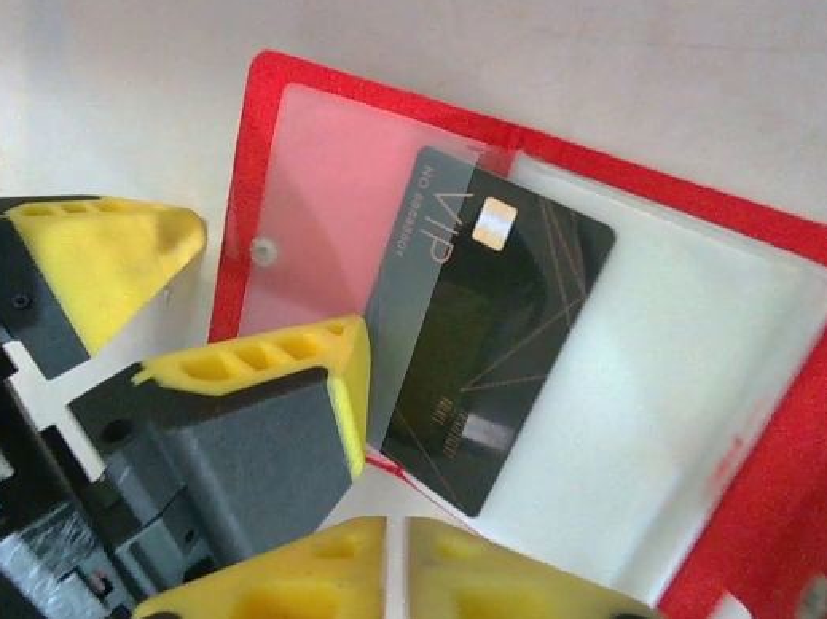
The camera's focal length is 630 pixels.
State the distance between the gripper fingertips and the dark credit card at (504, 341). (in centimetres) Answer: 8
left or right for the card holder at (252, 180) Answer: left
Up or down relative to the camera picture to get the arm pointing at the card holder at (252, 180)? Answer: up
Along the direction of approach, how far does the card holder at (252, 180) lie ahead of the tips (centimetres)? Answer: 13
